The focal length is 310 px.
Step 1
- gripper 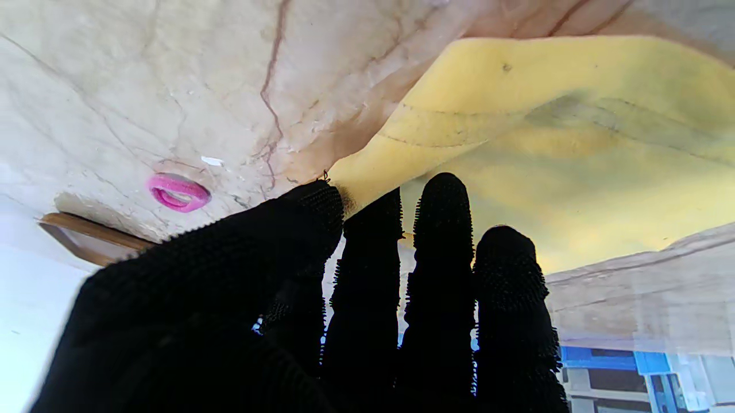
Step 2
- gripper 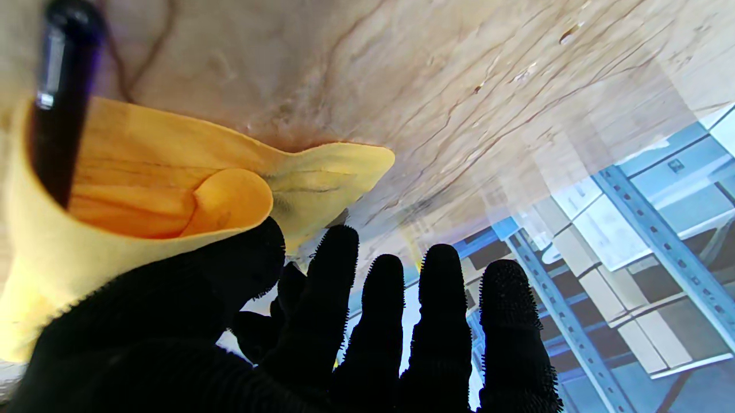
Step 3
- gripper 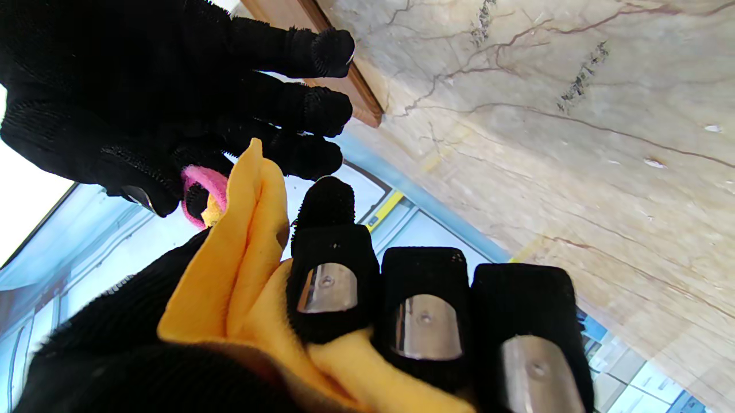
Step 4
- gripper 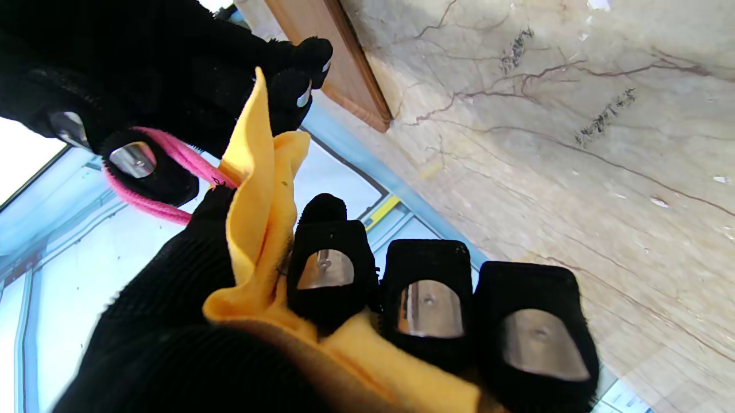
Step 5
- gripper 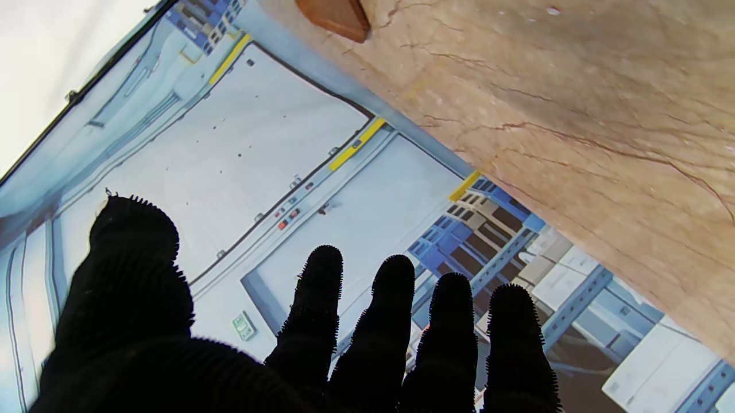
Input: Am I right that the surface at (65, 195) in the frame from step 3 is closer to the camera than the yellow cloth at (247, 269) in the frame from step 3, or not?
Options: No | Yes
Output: No
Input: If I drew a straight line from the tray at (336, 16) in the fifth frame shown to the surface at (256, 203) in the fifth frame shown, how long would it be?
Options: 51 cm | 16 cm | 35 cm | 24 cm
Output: 35 cm
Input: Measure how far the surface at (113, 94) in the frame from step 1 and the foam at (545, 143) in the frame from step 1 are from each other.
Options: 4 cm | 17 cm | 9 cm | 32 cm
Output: 17 cm
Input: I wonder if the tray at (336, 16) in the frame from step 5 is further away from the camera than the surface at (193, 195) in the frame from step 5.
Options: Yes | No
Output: No
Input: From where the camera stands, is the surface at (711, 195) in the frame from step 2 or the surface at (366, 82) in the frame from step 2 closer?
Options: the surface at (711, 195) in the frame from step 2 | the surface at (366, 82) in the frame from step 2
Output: the surface at (366, 82) in the frame from step 2
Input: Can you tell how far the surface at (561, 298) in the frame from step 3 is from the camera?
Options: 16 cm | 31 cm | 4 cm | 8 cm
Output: 8 cm
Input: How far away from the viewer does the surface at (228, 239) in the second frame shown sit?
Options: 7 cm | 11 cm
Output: 7 cm
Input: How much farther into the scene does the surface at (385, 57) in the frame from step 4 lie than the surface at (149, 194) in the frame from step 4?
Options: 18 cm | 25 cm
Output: 18 cm
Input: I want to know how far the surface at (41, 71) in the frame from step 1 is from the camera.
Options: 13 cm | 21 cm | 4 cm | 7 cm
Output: 13 cm
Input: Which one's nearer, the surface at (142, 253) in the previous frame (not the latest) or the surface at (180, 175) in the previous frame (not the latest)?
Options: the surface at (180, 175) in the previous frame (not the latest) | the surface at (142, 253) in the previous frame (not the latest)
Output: the surface at (180, 175) in the previous frame (not the latest)
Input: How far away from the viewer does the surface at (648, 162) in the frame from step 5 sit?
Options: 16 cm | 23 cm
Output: 23 cm
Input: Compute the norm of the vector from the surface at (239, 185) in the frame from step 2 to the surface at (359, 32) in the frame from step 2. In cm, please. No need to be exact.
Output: 4 cm
